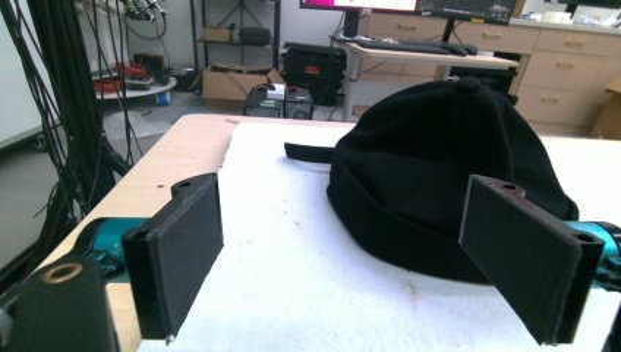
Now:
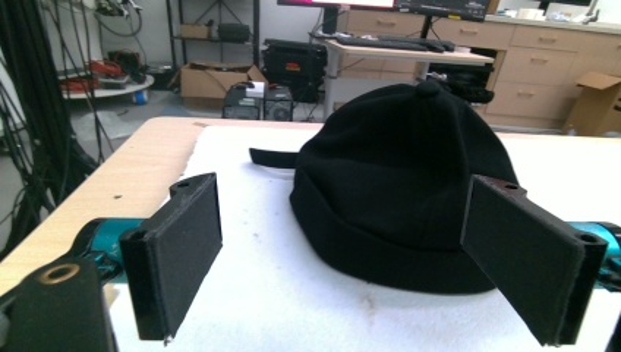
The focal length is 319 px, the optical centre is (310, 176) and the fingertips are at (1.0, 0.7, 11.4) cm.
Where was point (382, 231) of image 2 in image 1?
[425, 220]
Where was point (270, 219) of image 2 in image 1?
[309, 209]
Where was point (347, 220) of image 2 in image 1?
[390, 209]
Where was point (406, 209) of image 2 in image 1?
[448, 200]
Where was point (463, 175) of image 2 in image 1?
[507, 169]
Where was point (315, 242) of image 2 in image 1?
[354, 232]
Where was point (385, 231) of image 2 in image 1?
[429, 220]
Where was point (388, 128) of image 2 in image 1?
[427, 123]
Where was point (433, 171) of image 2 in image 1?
[474, 165]
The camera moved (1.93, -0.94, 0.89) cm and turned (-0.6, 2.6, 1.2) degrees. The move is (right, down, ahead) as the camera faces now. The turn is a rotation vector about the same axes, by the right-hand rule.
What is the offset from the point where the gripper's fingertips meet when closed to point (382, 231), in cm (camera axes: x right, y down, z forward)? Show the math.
In image 1: (425, 220)
Lens distortion: small
Corrected for the turn = (425, 220) rotated by (0.6, -2.6, -1.2) degrees = (410, 214)
Shift in x = 410 - 382 = 28 px
Pixels from centre = 410 - 310 = 100 px
Depth = (focal length * move right - pixels from centre * move ahead) / shift = (319 * 1.93 - 100 * 0.89) / 28 = (615.67 - 89) / 28 = 526.67 / 28 = 18.8 cm
Right of the camera = (x - centre x) * depth / focal length = (382 - 310) * 18.8 / 319 = 4.2 cm
Down from the camera = (y - centre y) * depth / focal length = (231 - 176) * 18.8 / 319 = 3.2 cm
From the fingertips = (right, down, depth) - fingertips = (4.2, 3.2, 18.8) - (1.0, 0.7, 11.4) = (3.2, 2.5, 7.4) cm
Between the fingers? no
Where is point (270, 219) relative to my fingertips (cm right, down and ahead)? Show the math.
In image 1: (309, 209)
Lens distortion: small
Corrected for the turn = (309, 209) rotated by (0.6, -2.6, -1.2) degrees = (295, 206)
Shift in x = 295 - 270 = 25 px
Pixels from centre = 295 - 310 = -15 px
Depth = (focal length * move right - pixels from centre * move ahead) / shift = (319 * 1.93 - (-15) * 0.89) / 25 = (615.67 - (-13.35)) / 25 = 629.02 / 25 = 25.2 cm
Right of the camera = (x - centre x) * depth / focal length = (270 - 310) * 25.2 / 319 = -3.2 cm
Down from the camera = (y - centre y) * depth / focal length = (219 - 176) * 25.2 / 319 = 3.4 cm
From the fingertips = (right, down, depth) - fingertips = (-3.2, 3.4, 25.2) - (1.0, 0.7, 11.4) = (-4.2, 2.7, 13.8) cm
Between the fingers? no
